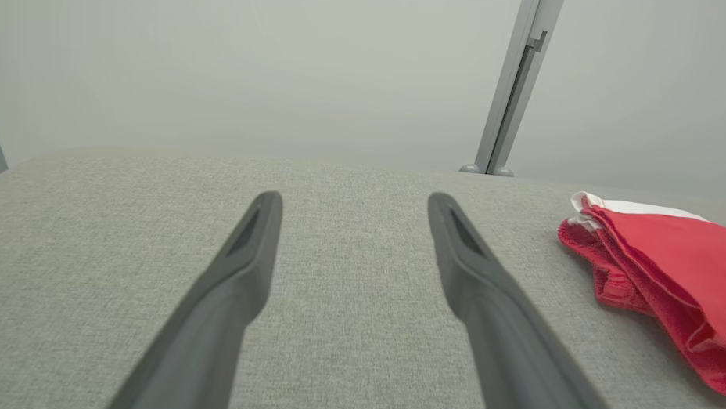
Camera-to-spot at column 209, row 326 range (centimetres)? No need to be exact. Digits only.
7

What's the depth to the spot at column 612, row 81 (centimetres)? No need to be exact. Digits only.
67

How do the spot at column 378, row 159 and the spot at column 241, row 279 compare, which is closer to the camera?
spot at column 241, row 279

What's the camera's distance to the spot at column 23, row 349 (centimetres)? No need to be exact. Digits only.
21

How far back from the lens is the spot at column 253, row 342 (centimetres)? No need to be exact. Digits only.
23

